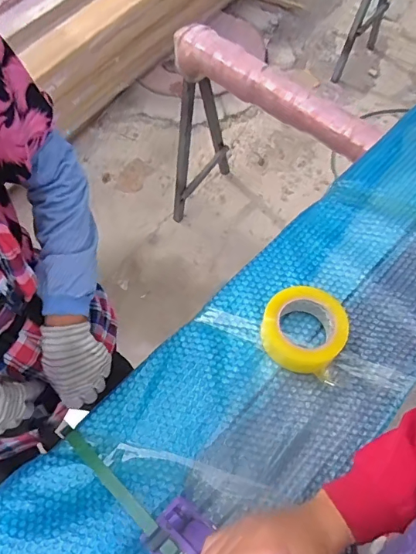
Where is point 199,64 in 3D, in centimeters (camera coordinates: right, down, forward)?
(-2.2, -56.9, 130.3)

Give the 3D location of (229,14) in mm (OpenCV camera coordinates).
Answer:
(102, -1230, 2301)

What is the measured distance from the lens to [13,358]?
0.56 m

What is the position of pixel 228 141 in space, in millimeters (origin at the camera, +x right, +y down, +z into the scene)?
(87, -554, 1958)

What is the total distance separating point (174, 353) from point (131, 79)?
1643 mm

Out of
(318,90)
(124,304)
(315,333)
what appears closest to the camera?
(315,333)

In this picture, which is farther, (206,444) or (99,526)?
(206,444)

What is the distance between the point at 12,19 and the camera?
2.18 meters

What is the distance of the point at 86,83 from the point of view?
183.5 cm

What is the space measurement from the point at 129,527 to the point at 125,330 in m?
1.05

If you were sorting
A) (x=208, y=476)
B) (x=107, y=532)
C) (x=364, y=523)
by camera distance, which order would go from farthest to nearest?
1. (x=208, y=476)
2. (x=107, y=532)
3. (x=364, y=523)

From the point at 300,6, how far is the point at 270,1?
0.496 feet

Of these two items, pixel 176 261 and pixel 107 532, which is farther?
pixel 176 261

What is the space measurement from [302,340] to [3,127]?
469mm

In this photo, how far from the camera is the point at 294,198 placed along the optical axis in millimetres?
1830

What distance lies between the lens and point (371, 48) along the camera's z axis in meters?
2.32

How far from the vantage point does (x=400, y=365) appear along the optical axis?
2.113ft

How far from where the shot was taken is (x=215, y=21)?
7.371 feet

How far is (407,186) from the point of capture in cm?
84.4

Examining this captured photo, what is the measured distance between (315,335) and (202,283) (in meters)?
1.01

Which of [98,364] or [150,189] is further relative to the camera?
[150,189]

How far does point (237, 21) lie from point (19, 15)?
1.00m

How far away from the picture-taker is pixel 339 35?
2.36 meters
